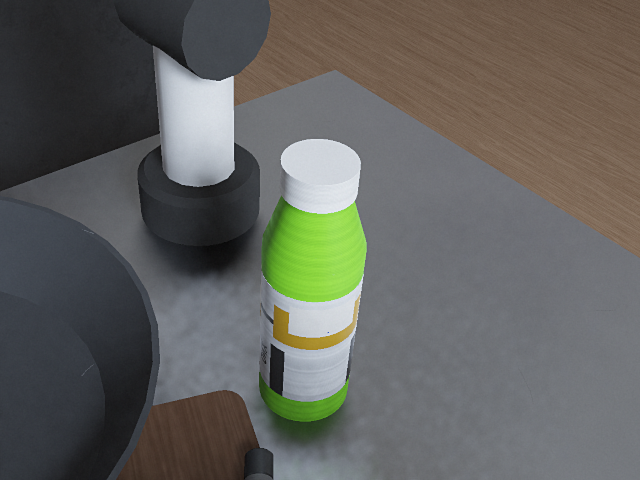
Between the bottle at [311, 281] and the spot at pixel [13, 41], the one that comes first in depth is the bottle at [311, 281].
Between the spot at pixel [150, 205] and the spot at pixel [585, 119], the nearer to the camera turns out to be the spot at pixel [150, 205].
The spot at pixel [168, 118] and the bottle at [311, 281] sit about 6.1in from each other.
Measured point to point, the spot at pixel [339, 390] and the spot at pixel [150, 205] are 6.2in apart.
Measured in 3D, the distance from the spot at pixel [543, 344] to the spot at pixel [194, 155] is 8.3in.
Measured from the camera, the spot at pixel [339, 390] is 14.1in away.
